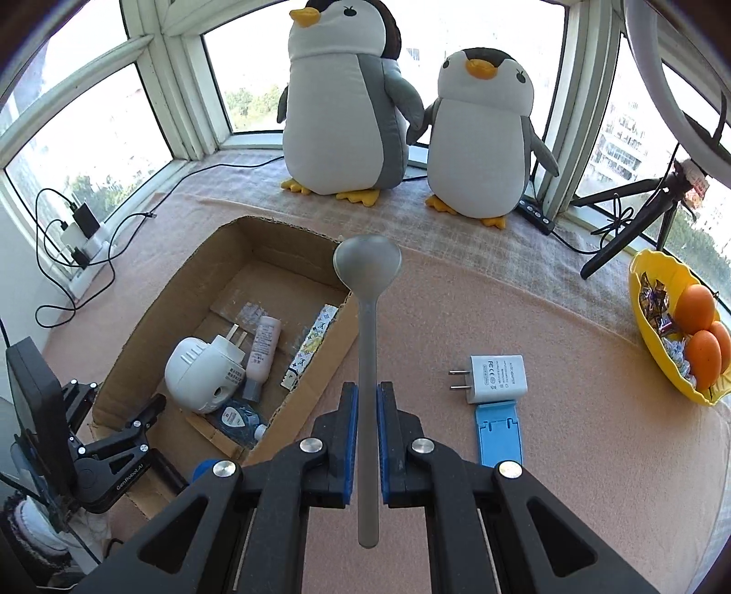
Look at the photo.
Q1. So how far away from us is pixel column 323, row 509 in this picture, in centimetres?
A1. ~17.5 centimetres

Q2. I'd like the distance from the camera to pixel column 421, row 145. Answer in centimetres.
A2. ~38.3 centimetres

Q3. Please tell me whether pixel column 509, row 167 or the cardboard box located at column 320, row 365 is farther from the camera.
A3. Pixel column 509, row 167

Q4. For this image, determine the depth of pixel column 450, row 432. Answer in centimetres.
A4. ~20.0 centimetres

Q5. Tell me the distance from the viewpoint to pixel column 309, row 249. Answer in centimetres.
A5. ~24.7 centimetres

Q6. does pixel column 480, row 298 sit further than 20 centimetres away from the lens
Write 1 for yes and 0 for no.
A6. 1

